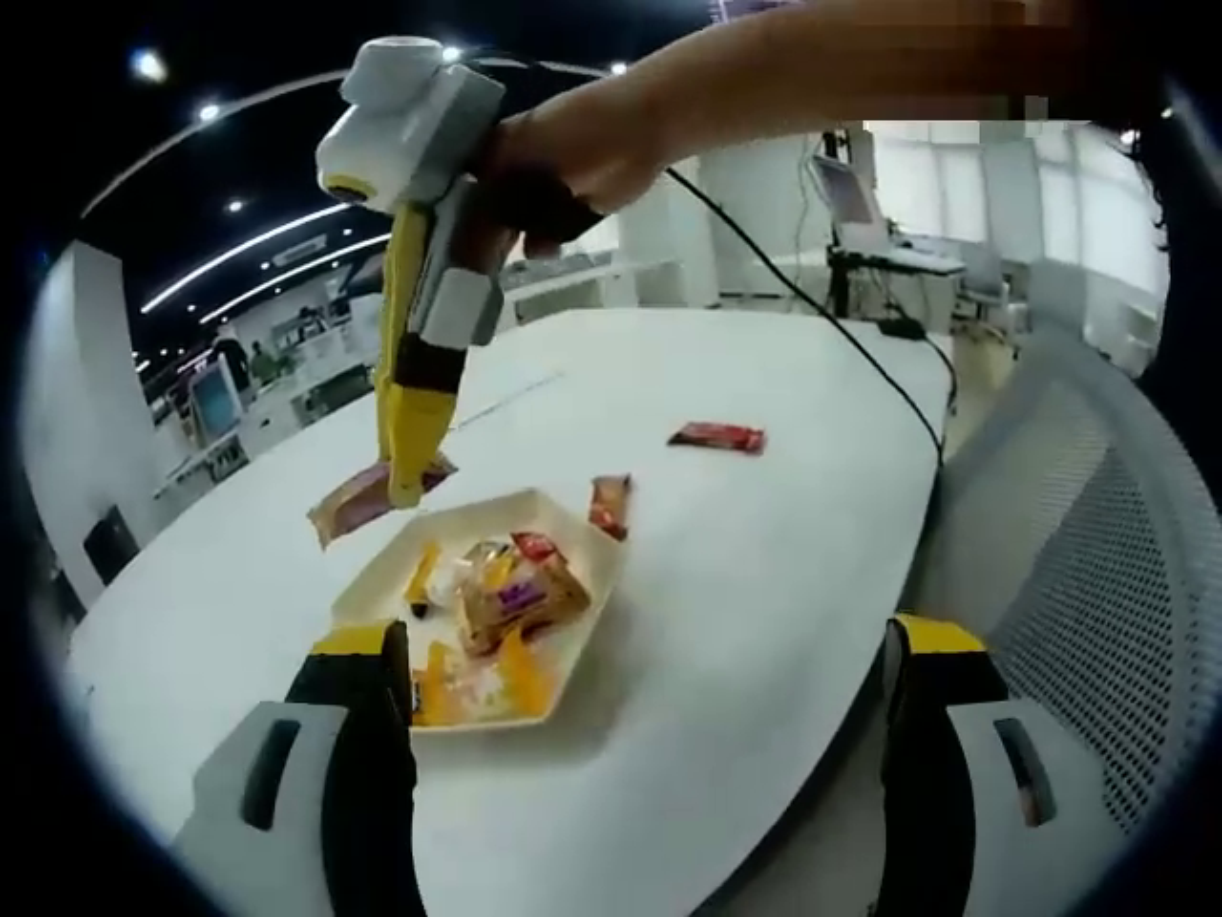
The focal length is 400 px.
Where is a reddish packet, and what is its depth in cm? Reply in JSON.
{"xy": [732, 438], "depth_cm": 38.1}
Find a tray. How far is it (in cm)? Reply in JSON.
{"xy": [371, 597], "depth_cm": 24.4}
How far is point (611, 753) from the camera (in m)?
0.157
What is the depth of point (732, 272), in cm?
463.7
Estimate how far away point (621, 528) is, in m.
0.299
